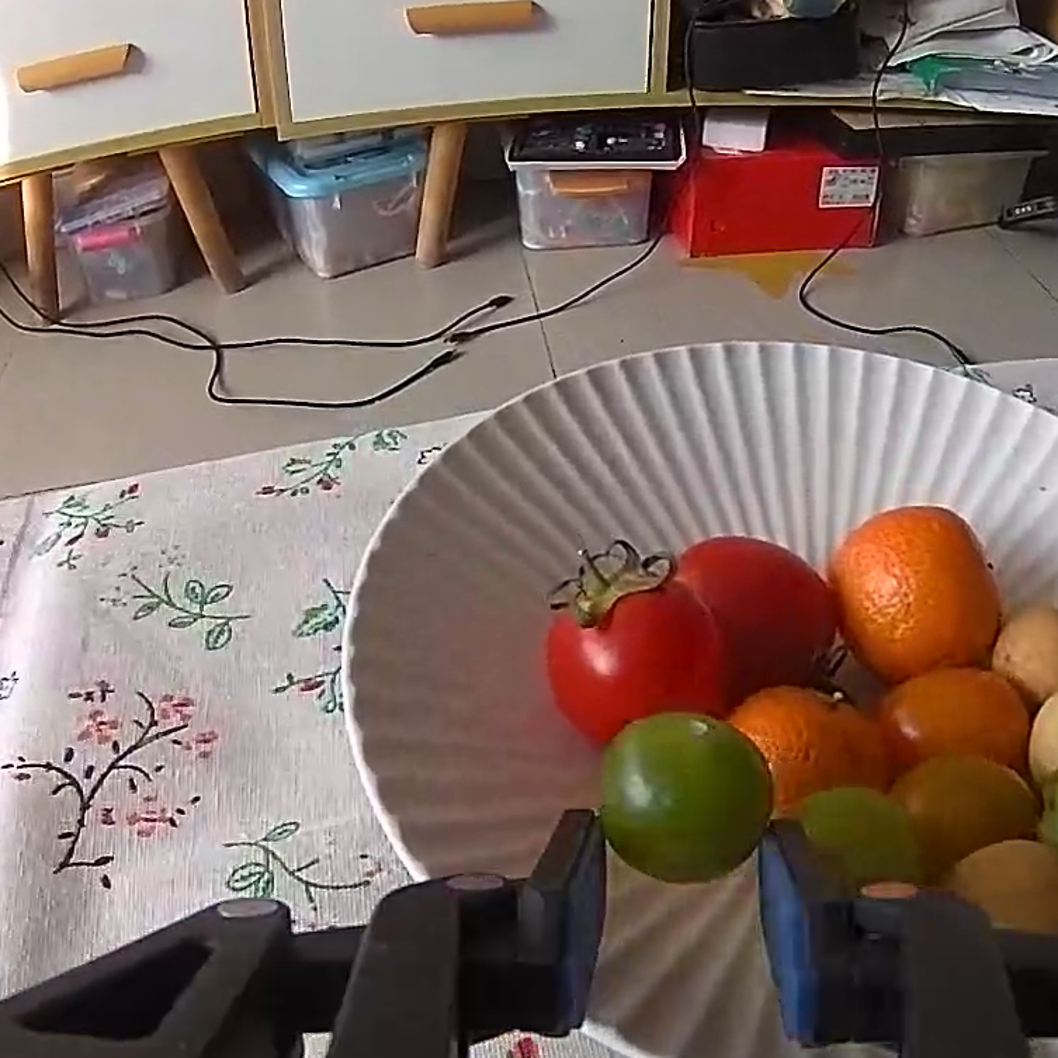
> Scanning the image from left to right, is the large orange near (912, 592) passed before the green lime near (684, 793)? Answer in JSON.
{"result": "no"}
> Which is safer from a crop that removes the bottom part of the photo, the green lime near (684, 793) or the large orange near (912, 592)? Answer in JSON.
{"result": "the large orange"}
> Which way should a wrist camera swing, left or right, to re-center its view from the large orange near (912, 592) to the green lime near (684, 793)? Answer in JSON.
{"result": "left"}
> Of the statements the large orange near (912, 592) is nearer or the green lime near (684, 793) is nearer, regarding closeness to the lens, which one holds? Answer in JSON.
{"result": "the green lime is nearer"}
